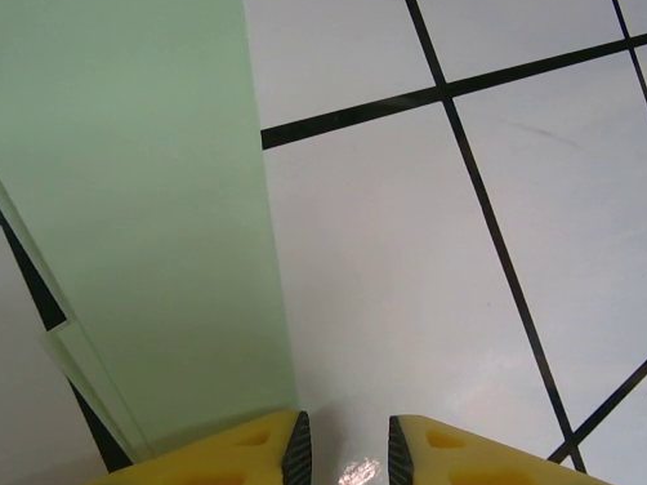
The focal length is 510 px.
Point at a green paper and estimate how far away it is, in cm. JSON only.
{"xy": [92, 58], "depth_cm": 8.8}
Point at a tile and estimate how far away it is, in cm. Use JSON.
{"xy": [404, 323], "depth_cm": 11.4}
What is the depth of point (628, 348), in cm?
15.8
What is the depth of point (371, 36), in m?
0.121
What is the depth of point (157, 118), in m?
0.092
